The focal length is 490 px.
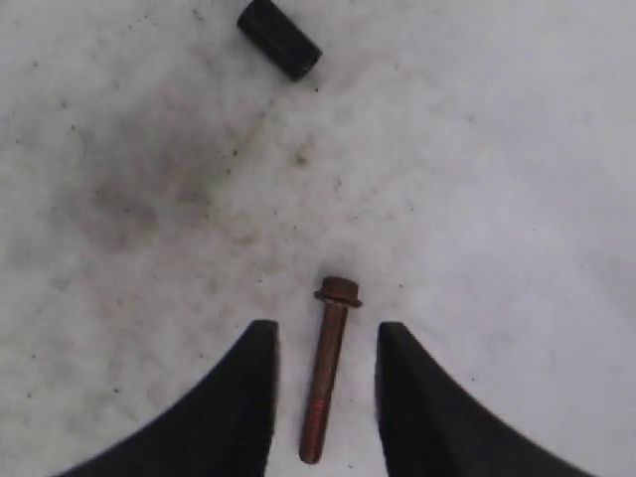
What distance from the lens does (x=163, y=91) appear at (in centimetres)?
19.7

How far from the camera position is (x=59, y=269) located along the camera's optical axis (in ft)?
0.611

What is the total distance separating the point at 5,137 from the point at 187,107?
0.067 meters

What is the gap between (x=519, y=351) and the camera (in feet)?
0.747

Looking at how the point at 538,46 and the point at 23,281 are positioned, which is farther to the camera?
the point at 538,46

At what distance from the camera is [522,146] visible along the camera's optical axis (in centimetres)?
23.2

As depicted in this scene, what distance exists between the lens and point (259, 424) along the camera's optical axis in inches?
3.60

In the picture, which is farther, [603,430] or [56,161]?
[603,430]

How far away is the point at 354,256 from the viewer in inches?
8.34

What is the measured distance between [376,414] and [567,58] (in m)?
0.190

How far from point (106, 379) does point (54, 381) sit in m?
0.018

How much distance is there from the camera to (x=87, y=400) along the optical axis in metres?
0.188

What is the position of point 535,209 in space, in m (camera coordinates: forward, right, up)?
(0.232, 0.101, 0.004)

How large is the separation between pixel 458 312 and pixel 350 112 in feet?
0.333

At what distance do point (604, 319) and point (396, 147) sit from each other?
0.433ft

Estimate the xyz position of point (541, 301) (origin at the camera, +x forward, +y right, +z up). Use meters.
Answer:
(0.231, 0.104, -0.039)

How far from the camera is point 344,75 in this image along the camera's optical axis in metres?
0.215

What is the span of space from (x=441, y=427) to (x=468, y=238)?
161 millimetres

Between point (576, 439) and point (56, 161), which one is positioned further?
point (576, 439)

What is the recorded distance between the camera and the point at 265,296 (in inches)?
7.99

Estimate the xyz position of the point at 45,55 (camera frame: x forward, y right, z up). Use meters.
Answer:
(0.188, -0.104, 0.062)
